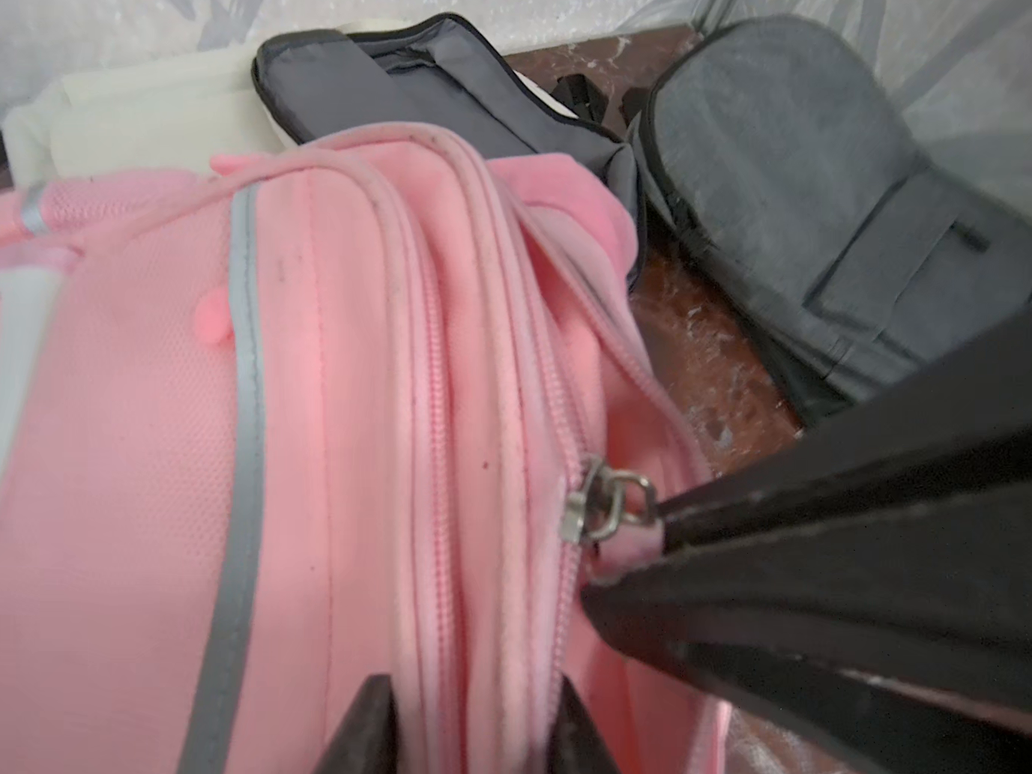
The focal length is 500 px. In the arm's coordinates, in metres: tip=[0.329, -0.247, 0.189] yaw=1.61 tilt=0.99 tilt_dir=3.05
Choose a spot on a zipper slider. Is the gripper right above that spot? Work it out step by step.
Zipper slider: pixel (593, 515)
Going straight down, the gripper lands at: (468, 699)
Gap right in the image ≈ 0.013 m
Gap up in the image ≈ 0.024 m
Image right, in the arm's axes = (cos(yaw), sin(yaw)) = (cos(1.61), sin(1.61)) = (-0.039, 0.999)
Image up, in the arm's axes = (-sin(yaw), cos(yaw)) = (-0.999, -0.039)
Move = gap right * image right + gap up * image up = 0.013 * (-0.039, 0.999) + 0.024 * (-0.999, -0.039) = (-0.024, 0.012) m
Goal = tip + move = (0.329, -0.247) + (-0.024, 0.012) = (0.305, -0.235) m
Distance to move = sqrt((-0.024)^2 + 0.012^2) = 0.027 m
Lined up (within 0.02 m)? 0.027 >= 0.02, so no
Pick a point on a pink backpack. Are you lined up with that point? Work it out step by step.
Pink backpack: pixel (179, 449)
Going straight down, the gripper lands at: (468, 699)
Gap right in the image ≈ -0.072 m
Gap up in the image ≈ 0.055 m
Image right, in the arm's axes = (cos(yaw), sin(yaw)) = (cos(1.61), sin(1.61)) = (-0.039, 0.999)
Image up, in the arm's axes = (-sin(yaw), cos(yaw)) = (-0.999, -0.039)
Move = gap right * image right + gap up * image up = -0.072 * (-0.039, 0.999) + 0.055 * (-0.999, -0.039) = (-0.052, -0.074) m
Goal = tip + move = (0.329, -0.247) + (-0.052, -0.074) = (0.277, -0.321) m
Distance to move = sqrt((-0.052)^2 + (-0.074)^2) = 0.090 m
Lined up (within 0.02 m)? 0.090 >= 0.02, so no
